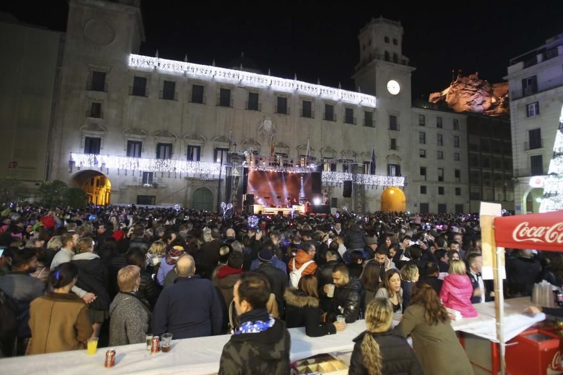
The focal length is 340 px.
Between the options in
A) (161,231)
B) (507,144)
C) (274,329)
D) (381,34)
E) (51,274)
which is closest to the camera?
(274,329)

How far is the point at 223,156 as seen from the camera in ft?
110

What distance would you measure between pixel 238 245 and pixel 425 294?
168 inches

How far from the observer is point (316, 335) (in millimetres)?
3754

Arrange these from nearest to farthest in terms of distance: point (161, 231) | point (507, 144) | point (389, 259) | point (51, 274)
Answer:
point (51, 274) → point (389, 259) → point (161, 231) → point (507, 144)

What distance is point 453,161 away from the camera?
148 feet

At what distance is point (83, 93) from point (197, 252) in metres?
29.1

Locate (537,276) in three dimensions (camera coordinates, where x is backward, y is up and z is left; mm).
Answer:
(-6233, -1638, -4746)

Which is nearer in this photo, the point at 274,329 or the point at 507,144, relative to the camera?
the point at 274,329

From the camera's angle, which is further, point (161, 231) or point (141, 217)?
point (141, 217)

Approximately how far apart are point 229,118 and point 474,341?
31.9 metres

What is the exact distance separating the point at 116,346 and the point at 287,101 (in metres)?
34.8

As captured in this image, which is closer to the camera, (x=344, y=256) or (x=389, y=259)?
(x=389, y=259)

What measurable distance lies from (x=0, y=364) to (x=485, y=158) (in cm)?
5449

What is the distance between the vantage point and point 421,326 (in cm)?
337

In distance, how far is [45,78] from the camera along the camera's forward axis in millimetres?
29116

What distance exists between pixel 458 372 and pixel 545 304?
224 centimetres

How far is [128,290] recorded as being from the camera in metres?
3.85

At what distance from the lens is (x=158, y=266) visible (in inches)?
233

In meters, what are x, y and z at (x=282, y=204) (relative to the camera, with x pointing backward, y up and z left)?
(-32.86, -1.60, -0.14)

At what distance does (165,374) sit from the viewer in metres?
2.96

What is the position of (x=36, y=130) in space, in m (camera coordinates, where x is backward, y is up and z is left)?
(-28.50, 4.81, 20.50)

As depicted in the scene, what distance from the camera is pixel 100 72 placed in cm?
3018
